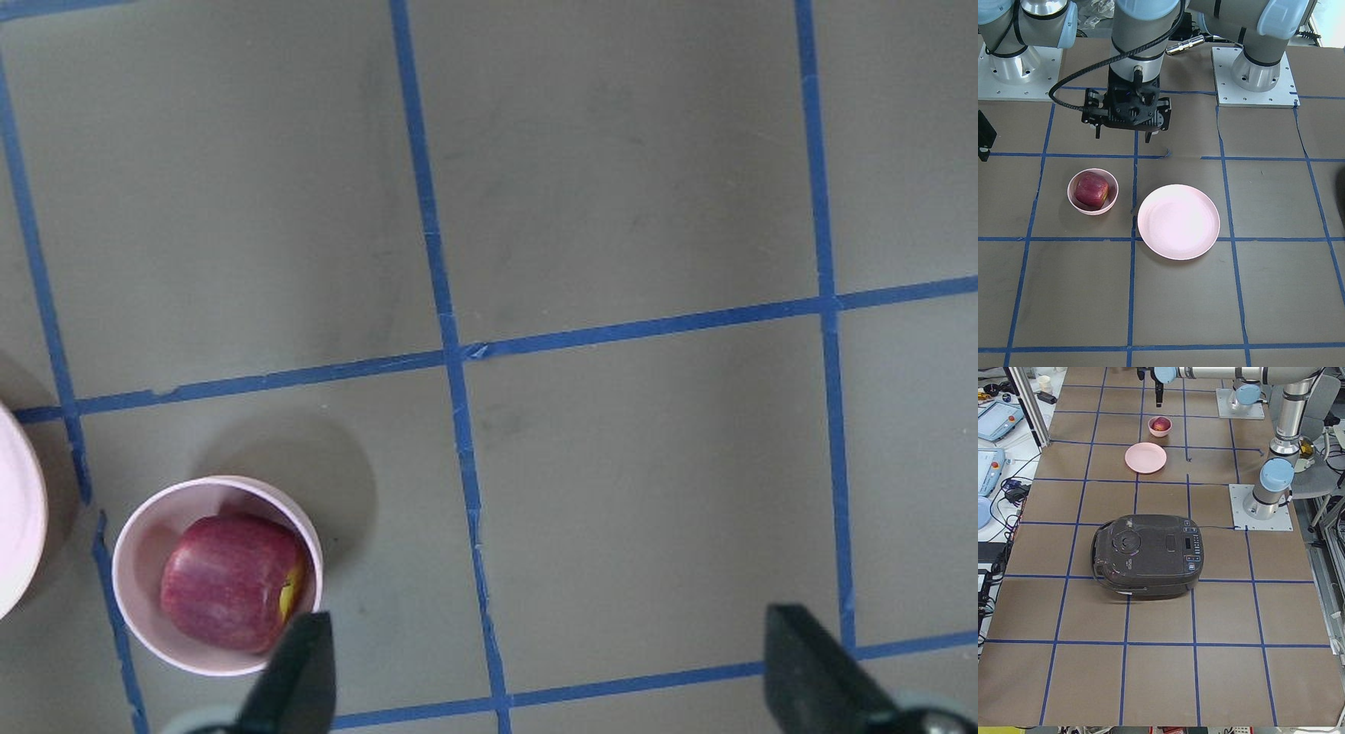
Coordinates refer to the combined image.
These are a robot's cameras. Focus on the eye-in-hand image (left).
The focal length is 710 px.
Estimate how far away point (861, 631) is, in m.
0.474
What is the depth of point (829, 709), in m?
0.119
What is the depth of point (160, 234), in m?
0.430
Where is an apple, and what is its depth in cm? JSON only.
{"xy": [226, 579], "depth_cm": 38.8}
